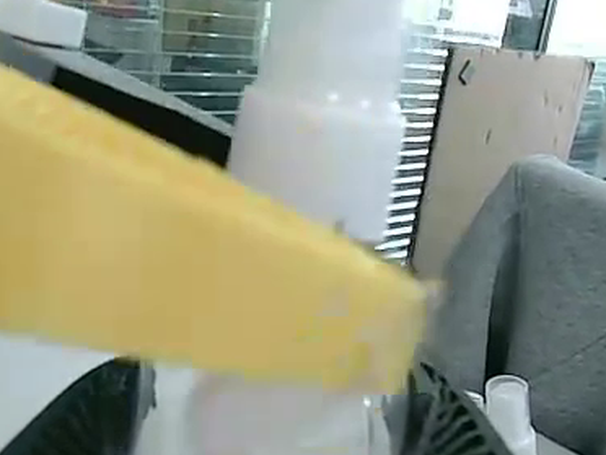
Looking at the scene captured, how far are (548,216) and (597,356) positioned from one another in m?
0.11

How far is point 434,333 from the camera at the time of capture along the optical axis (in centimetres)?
68.2

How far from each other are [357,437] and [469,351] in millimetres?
555

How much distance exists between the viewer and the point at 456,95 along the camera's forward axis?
1.08 m

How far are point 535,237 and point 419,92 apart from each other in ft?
2.09

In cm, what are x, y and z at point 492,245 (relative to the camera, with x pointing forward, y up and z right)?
(61.9, -1.5, 15.9)

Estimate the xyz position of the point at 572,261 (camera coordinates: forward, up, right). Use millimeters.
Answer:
(563, -26, 204)

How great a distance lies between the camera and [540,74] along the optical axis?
119.5 centimetres

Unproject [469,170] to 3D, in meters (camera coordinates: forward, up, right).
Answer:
(1.163, 0.089, 0.261)

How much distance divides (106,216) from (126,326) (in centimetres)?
1.3

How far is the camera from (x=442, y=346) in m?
0.67

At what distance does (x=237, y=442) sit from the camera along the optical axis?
0.11 meters

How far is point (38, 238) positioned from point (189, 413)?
48 millimetres

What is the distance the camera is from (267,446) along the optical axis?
0.11 m

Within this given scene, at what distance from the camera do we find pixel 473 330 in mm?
641

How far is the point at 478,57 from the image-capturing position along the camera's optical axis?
1.08 metres

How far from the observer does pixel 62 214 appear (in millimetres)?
76
